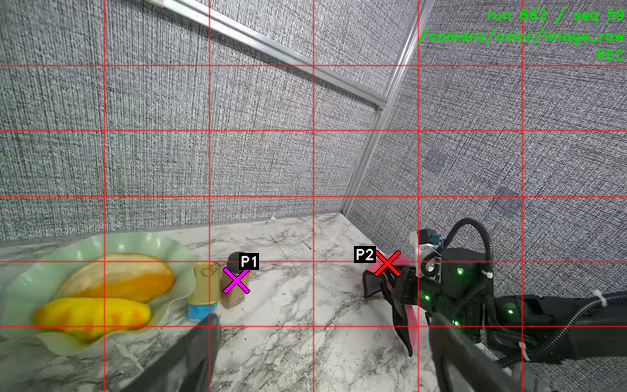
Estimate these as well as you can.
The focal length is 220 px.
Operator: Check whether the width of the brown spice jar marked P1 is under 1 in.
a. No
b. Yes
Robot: a.
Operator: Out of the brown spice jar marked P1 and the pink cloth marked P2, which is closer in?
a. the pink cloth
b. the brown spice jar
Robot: b.
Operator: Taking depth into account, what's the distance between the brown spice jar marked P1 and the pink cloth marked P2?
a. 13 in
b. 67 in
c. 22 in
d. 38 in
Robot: a.
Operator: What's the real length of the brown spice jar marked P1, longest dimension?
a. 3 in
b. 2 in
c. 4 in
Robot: c.
